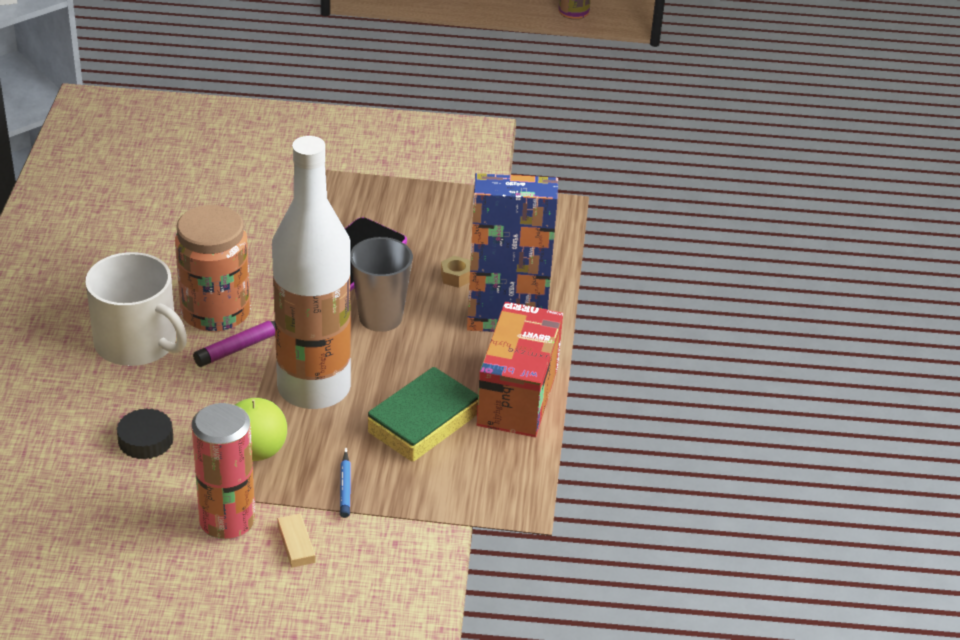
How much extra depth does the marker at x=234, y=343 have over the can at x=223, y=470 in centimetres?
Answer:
25 centimetres
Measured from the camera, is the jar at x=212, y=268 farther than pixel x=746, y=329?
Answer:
nope
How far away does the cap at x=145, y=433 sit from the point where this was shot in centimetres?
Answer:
178 centimetres
